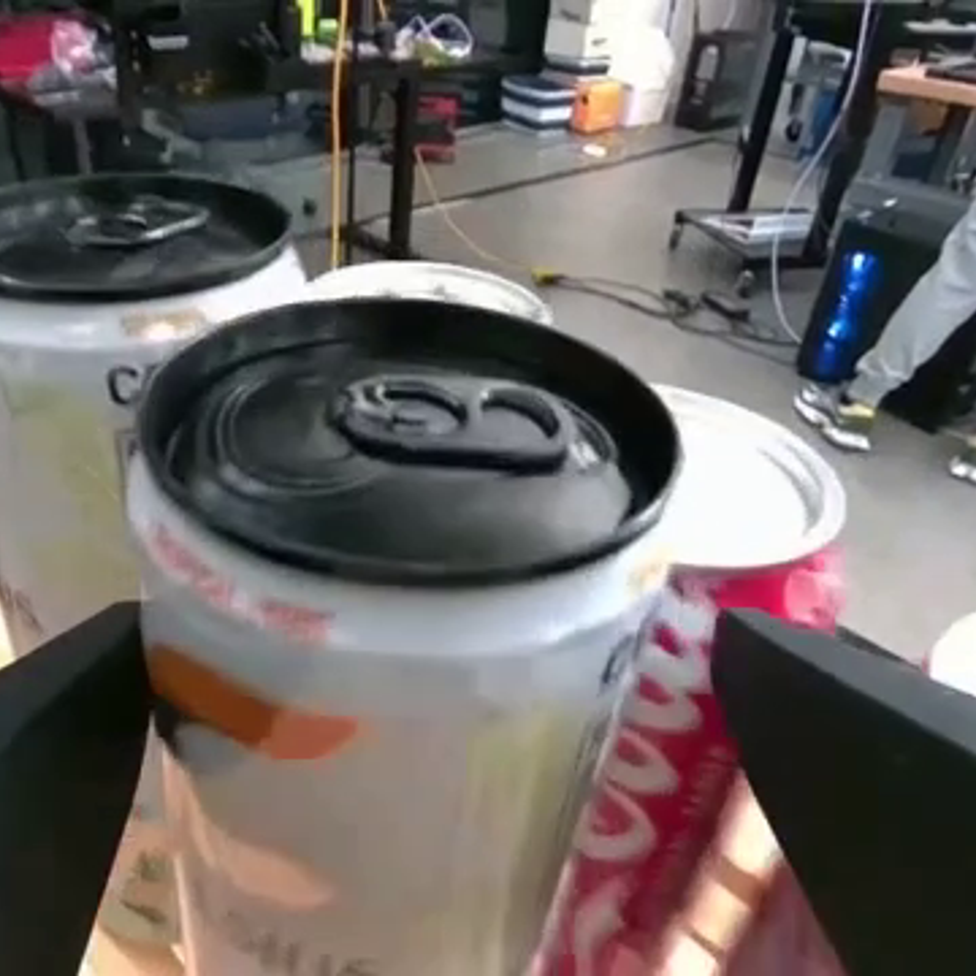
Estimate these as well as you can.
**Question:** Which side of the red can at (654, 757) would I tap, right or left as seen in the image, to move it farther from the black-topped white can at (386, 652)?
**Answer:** Left.

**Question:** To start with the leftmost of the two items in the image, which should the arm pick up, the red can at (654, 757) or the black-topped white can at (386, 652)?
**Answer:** The black-topped white can.

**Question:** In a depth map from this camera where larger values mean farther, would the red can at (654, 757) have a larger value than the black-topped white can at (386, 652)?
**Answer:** Yes.

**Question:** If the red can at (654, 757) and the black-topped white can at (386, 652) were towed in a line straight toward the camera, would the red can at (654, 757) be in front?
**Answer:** No.

